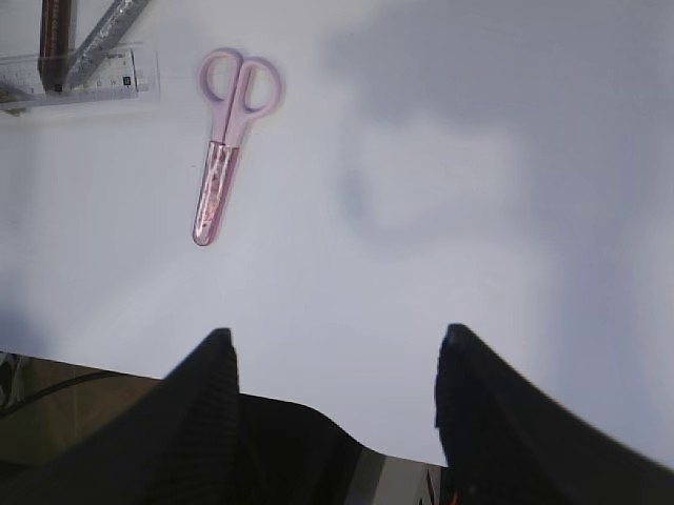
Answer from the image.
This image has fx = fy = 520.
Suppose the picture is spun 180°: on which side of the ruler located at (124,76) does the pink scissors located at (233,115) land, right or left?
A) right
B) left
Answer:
B
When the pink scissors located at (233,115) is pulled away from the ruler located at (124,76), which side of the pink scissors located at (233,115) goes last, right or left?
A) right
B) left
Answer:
B
